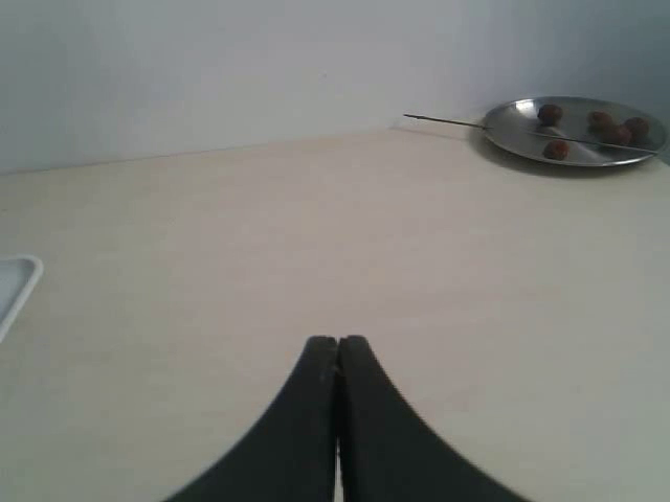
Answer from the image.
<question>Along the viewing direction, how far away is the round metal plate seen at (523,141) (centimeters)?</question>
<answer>I'd say 61.6cm.</answer>
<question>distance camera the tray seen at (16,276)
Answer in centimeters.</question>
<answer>I'd estimate 45.2cm.</answer>
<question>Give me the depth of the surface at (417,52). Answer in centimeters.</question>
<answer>That's 61.6cm.</answer>
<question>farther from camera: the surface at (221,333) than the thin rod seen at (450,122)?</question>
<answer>no</answer>
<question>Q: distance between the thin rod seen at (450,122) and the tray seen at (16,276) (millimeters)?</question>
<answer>About 496mm.</answer>
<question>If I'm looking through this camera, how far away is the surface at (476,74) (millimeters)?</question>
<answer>Roughly 648mm from the viewpoint.</answer>
